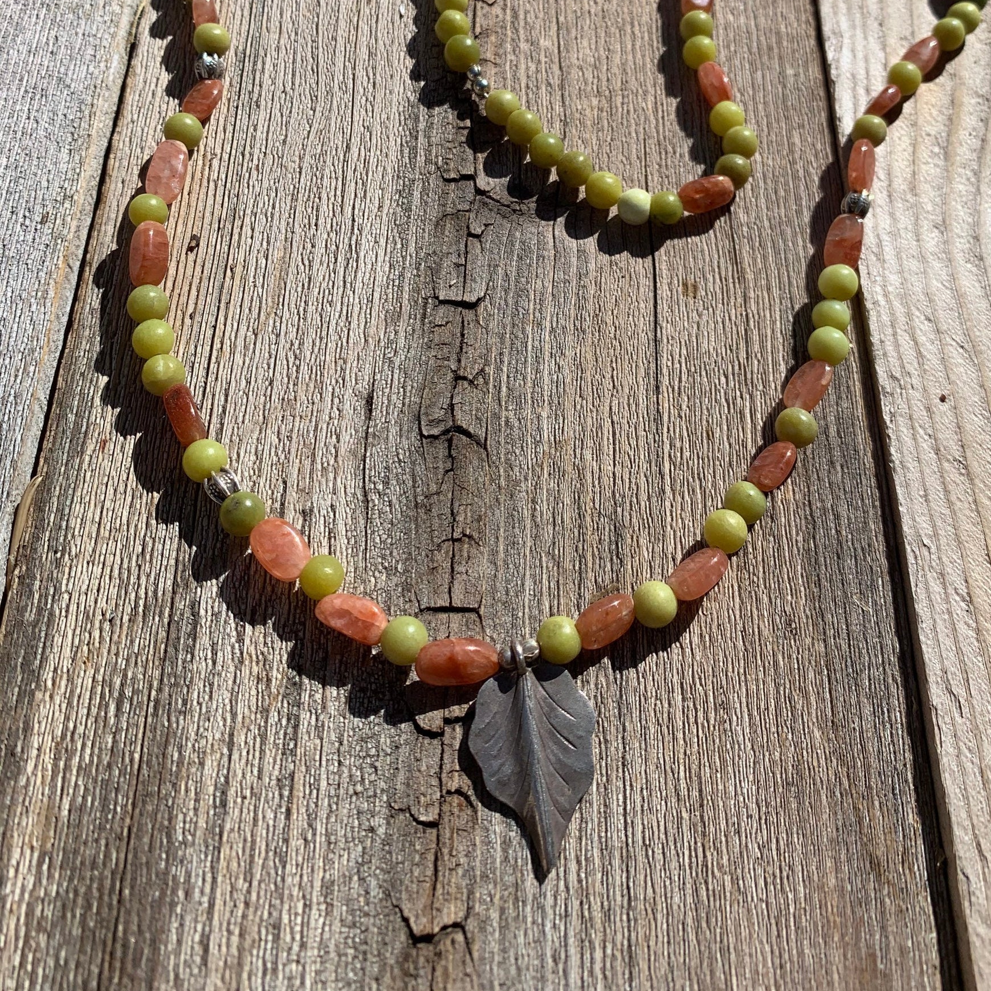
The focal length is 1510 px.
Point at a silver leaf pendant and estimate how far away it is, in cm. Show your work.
Location: (535, 750)
Opposite edges: (521, 665), (549, 872)
Apparent size = sqrt((549 - 521)^2 + (872 - 665)^2) = 209 px
Actual size: about 3.3 cm
Distance from the camera = focal length * actual size / apparent size = 1510 * 3.3 / 209 = 23.8 cm
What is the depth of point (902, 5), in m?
0.32
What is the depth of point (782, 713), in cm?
24.4
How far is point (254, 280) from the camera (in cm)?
27.6
